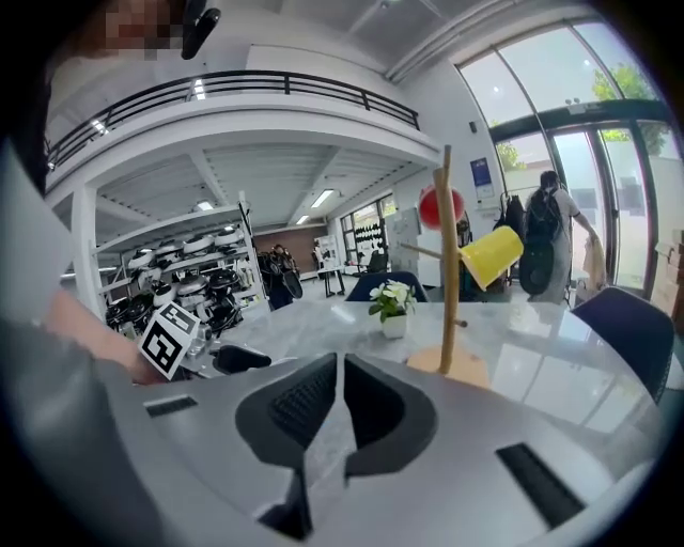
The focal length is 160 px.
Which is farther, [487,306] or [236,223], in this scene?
[236,223]

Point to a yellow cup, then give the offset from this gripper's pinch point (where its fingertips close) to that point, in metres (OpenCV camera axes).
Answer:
(488, 256), offset (0.188, -0.075, 0.057)

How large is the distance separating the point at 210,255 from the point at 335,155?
2.204 metres

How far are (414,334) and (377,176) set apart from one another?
4.319m

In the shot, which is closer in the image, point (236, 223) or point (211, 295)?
point (211, 295)

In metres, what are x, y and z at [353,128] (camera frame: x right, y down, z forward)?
(0.101, -1.897, 1.665)

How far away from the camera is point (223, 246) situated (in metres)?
1.303

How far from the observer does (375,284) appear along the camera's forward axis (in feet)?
2.546

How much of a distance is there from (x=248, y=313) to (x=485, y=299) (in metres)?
3.282

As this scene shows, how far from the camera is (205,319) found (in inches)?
47.07

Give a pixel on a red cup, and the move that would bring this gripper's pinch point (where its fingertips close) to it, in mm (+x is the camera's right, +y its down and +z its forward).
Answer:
(434, 206), offset (139, -154, 104)

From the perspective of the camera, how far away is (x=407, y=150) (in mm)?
2125

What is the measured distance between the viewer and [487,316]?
376 millimetres

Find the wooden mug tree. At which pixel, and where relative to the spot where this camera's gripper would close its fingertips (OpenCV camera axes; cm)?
(448,267), offset (15.0, -6.3, 9.4)

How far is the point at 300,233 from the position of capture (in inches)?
232.45

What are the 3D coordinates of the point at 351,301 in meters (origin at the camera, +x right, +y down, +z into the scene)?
(0.026, 0.127, 0.733)

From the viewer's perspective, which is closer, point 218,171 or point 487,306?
point 487,306

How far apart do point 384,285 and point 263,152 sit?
2.735 meters

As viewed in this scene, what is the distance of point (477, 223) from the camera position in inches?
89.06

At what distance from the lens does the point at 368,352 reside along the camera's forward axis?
1.203ft
